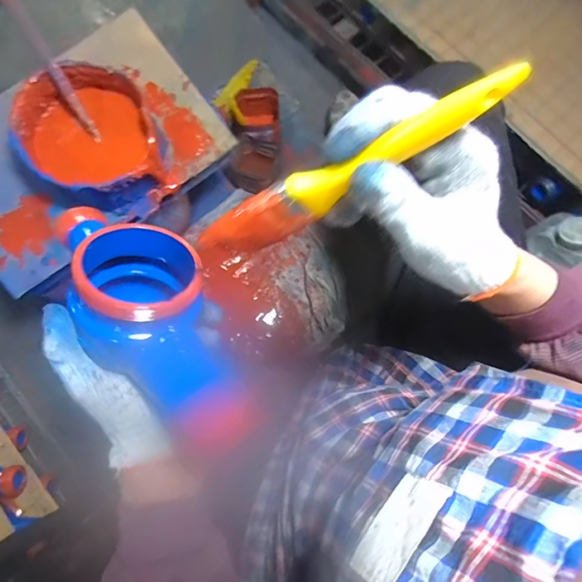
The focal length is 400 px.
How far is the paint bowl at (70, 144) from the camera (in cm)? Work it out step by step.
Edges: (8, 137), (161, 137)
Physical span across the line of sight ≈ 20.4 cm
Apparent span = 161 - 8 = 153 px
Distance = focal length · physical span / apparent span = 400 · 20.4 / 153 = 53.3 cm
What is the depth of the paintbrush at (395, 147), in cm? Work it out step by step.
Edges: (210, 247), (531, 65)
Physical span across the line of sight ≈ 19.6 cm
Apparent span = √((531 - 210)² + (247 - 65)²) = 369 px
Distance = focal length · physical span / apparent span = 400 · 19.6 / 369 = 21.2 cm
